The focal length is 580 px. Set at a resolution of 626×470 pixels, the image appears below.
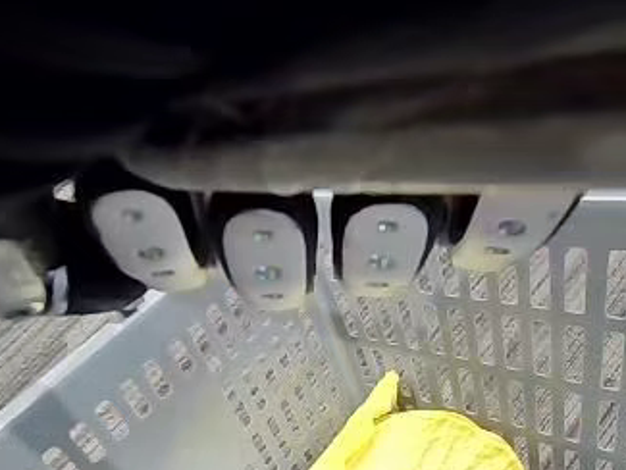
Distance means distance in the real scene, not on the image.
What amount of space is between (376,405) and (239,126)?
0.271 metres

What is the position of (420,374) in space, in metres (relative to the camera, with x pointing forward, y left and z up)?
(0.308, -0.057, -0.074)

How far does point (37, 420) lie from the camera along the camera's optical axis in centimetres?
20.9

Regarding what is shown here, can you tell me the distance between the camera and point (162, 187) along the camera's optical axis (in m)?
0.081

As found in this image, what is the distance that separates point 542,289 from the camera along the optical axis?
246 mm

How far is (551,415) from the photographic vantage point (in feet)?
0.899

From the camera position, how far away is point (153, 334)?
0.807 ft

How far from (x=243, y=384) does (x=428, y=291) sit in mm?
101

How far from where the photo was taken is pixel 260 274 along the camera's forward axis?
94 mm

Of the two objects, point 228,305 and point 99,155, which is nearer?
point 99,155

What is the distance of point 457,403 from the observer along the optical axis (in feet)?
0.995

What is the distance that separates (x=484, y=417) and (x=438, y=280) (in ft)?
0.273

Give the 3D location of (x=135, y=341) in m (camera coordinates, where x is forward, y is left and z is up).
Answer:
(0.240, 0.075, -0.045)

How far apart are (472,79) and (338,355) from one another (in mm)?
291

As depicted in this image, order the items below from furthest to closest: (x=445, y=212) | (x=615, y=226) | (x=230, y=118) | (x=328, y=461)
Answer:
1. (x=328, y=461)
2. (x=615, y=226)
3. (x=445, y=212)
4. (x=230, y=118)

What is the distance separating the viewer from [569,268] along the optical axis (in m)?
0.235

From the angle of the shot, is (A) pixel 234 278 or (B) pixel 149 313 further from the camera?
(B) pixel 149 313

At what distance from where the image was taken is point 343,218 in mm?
89

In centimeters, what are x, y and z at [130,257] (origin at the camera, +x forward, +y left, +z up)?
(9.0, 2.9, -0.3)

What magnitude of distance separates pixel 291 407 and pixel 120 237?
0.797ft

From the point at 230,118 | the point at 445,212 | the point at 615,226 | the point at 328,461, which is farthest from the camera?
the point at 328,461

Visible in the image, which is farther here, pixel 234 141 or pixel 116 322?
pixel 116 322
